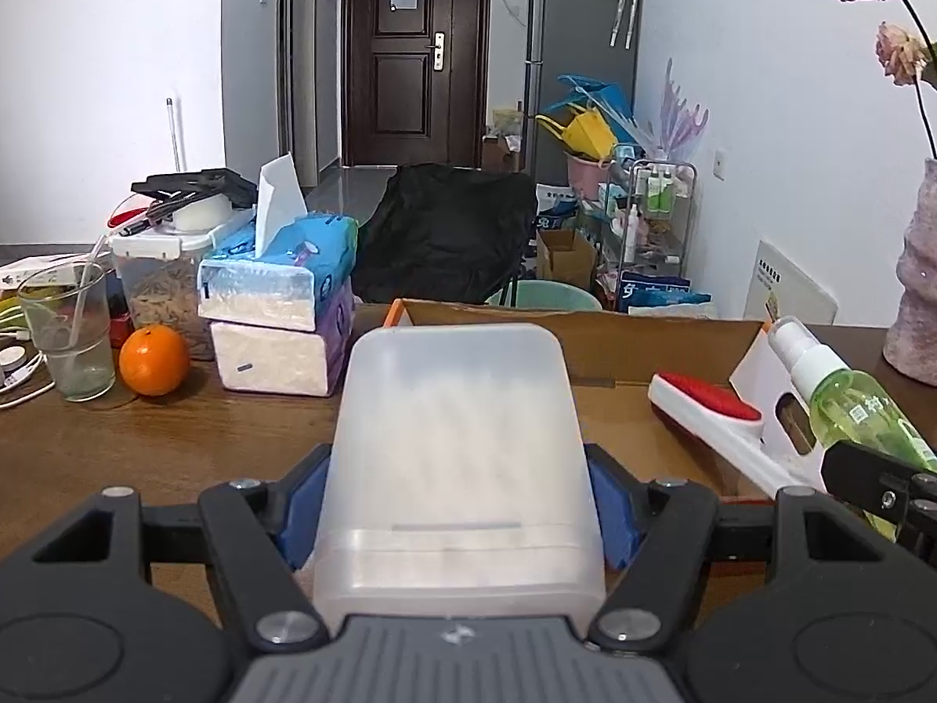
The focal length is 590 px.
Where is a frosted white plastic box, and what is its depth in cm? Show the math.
Position in the image: (457, 491)
Edges: (328, 477), (588, 479)
Size in the image = √((588 − 328)² + (479 − 477)²) = 260 px
True size ≈ 5.0 cm
Depth = focal length × true size ÷ size in the image = 590 × 5.0 ÷ 260 = 11.3 cm
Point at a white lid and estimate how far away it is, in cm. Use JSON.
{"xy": [809, 360], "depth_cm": 20.0}
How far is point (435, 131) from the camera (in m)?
4.62
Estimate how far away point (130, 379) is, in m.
0.44
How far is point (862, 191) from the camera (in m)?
1.00
